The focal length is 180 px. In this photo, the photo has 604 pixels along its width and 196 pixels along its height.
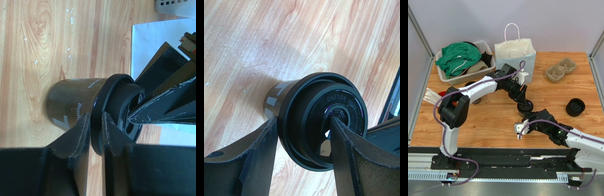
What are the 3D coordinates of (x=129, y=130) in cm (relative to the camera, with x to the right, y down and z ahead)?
(3.1, 3.2, 17.6)

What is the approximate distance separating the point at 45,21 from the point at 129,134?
0.158 metres

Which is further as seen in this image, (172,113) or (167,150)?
(172,113)

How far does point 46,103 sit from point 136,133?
115 mm

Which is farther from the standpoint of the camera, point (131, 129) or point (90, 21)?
point (90, 21)

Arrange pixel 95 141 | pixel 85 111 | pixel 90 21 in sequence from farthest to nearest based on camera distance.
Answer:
1. pixel 90 21
2. pixel 85 111
3. pixel 95 141

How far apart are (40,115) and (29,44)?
85 mm

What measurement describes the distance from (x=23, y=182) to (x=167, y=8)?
481 millimetres

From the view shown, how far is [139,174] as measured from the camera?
32mm

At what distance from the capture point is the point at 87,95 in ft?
0.540

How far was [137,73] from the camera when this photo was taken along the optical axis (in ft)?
1.257

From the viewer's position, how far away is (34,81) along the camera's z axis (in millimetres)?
204

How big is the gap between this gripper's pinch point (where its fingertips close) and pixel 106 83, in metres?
0.032

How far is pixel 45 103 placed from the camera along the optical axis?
8.68 inches

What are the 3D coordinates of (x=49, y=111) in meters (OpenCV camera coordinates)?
(-0.060, 0.016, 0.215)

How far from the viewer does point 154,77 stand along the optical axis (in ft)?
0.668

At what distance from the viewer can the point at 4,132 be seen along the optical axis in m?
0.185

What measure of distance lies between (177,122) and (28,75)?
16.5 centimetres

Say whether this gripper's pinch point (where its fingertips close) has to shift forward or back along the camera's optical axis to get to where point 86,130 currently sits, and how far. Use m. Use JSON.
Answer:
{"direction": "back", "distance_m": 0.040}

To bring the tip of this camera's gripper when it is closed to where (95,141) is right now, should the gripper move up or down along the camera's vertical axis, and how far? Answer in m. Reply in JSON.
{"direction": "down", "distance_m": 0.018}

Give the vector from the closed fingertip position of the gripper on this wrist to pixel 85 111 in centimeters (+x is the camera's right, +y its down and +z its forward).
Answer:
(-0.7, -0.4, 1.1)

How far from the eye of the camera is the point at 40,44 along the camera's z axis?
20.3 centimetres

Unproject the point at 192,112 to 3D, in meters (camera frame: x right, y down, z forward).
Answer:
(0.087, 0.013, 0.163)

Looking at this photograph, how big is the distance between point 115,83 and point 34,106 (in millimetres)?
109

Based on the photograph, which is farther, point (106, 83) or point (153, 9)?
point (153, 9)

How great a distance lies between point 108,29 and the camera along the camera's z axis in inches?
11.92

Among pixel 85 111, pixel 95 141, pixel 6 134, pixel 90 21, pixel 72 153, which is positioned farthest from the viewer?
pixel 90 21
